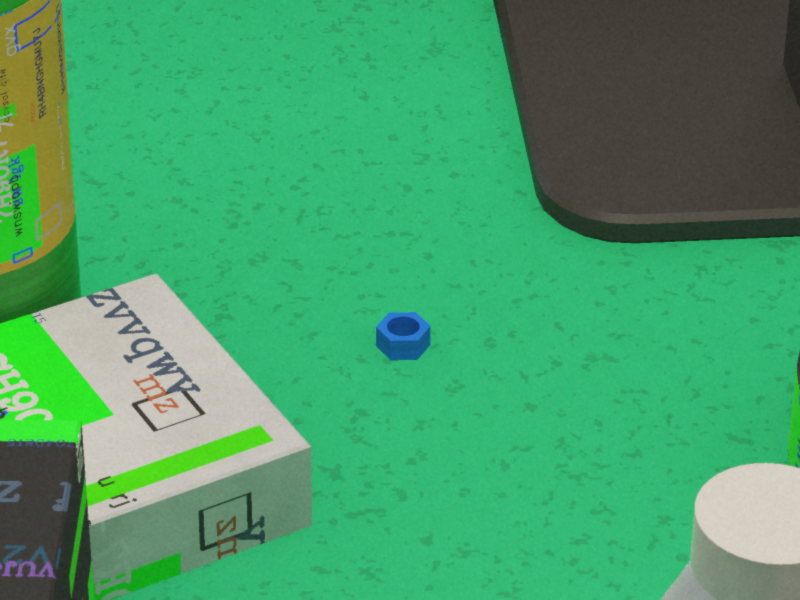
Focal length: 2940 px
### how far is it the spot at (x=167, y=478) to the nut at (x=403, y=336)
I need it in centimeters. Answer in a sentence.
The spot at (x=167, y=478) and the nut at (x=403, y=336) sit about 10.4cm from each other.

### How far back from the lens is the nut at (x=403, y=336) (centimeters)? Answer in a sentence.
The nut at (x=403, y=336) sits 79.0cm from the camera.

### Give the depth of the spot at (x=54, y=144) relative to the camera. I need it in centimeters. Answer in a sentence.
In camera coordinates, the spot at (x=54, y=144) has a depth of 74.9cm.

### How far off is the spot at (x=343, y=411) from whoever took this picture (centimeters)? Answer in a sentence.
The photo places the spot at (x=343, y=411) at a depth of 77.5cm.

